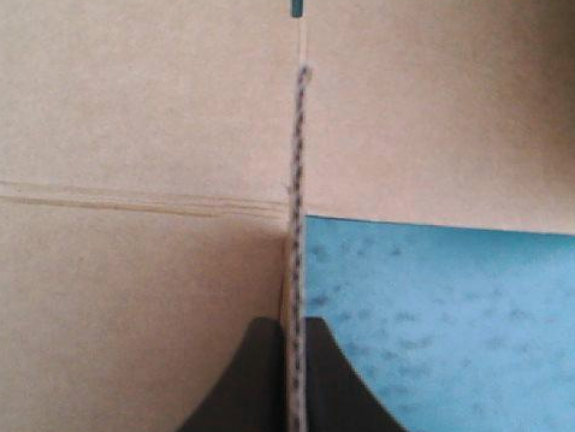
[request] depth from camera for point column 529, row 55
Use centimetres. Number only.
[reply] 18.2
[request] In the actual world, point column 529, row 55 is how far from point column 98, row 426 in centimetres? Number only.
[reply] 16.2
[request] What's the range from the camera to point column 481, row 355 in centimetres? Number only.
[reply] 16.6
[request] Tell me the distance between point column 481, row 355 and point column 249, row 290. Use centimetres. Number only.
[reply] 6.6
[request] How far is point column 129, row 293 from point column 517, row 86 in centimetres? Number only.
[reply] 12.8
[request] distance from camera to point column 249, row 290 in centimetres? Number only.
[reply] 16.3
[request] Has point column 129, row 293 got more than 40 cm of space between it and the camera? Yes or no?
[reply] no
